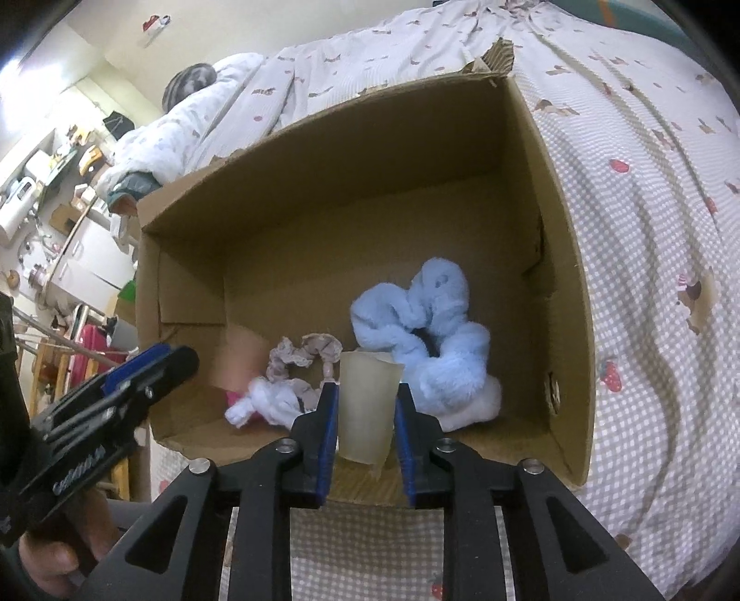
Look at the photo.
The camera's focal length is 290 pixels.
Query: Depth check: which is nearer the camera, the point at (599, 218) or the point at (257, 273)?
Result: point at (599, 218)
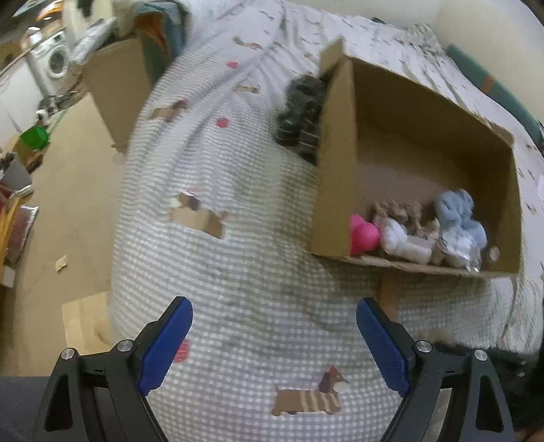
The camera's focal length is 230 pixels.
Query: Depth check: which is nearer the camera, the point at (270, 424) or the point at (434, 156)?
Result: point at (270, 424)
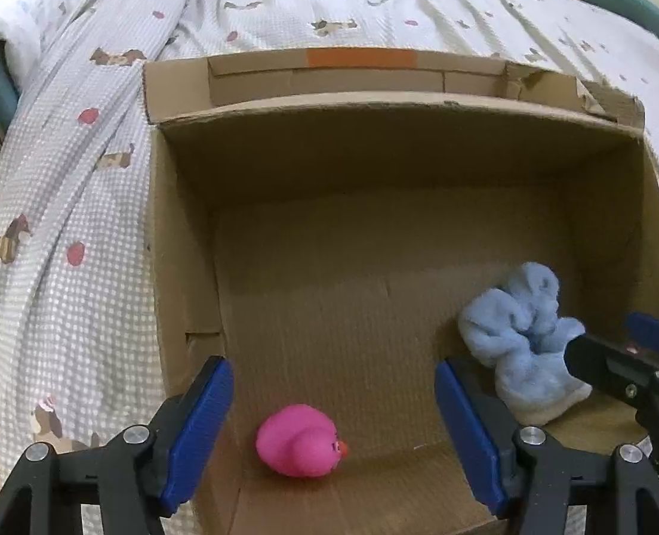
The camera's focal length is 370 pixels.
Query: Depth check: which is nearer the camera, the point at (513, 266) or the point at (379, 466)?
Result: point at (379, 466)
